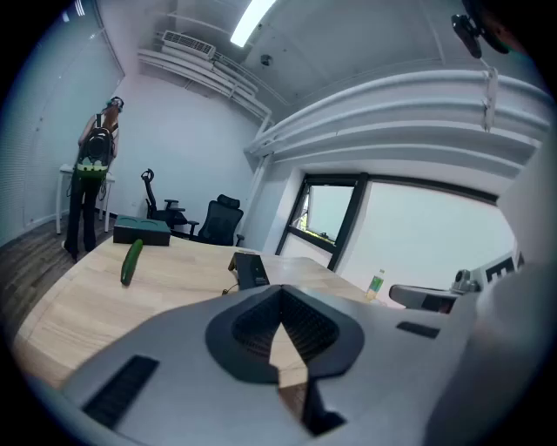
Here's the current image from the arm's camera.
Query: Which of pixel (288, 154) and pixel (345, 203) is the camera farther from?
Result: Pixel (288, 154).
Query: Determine whether pixel (280, 156) or pixel (322, 230) is closer to the camera.
Result: Pixel (322, 230).
Query: How much more depth does pixel (317, 179) have than pixel (364, 267) in m?
Result: Roughly 0.65 m.
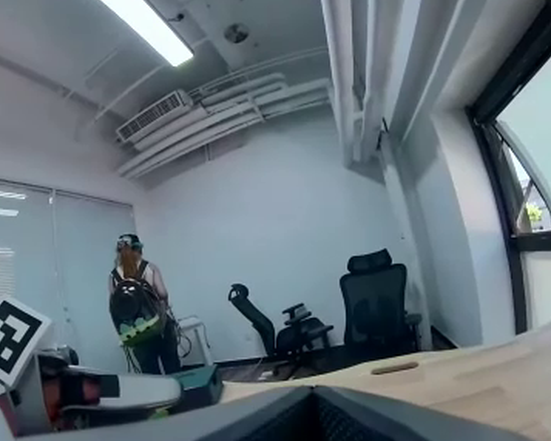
Query: Determine whether pixel (212, 150) or pixel (253, 68) is closer to the camera.
Result: Pixel (253, 68).
